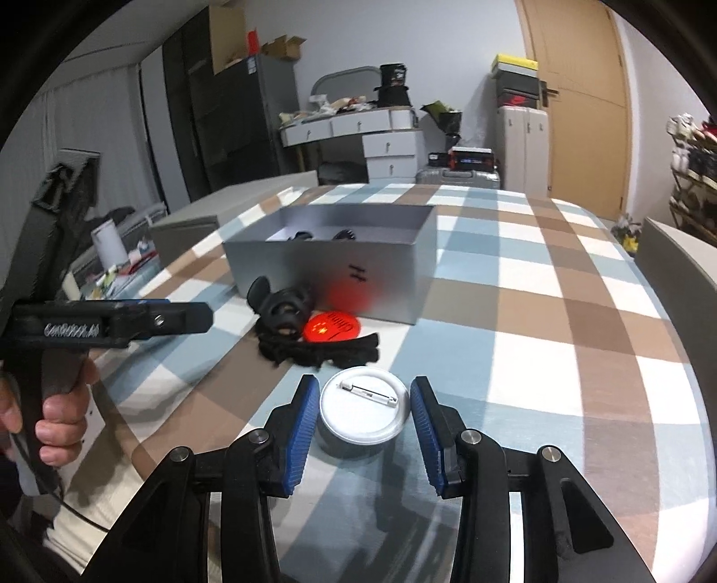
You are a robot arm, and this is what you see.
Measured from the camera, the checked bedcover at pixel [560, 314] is 0.191 m away.
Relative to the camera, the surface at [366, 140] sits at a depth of 1.539 m.
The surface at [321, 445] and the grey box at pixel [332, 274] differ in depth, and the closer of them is the surface at [321, 445].
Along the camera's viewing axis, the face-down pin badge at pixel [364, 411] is 0.121 m out.
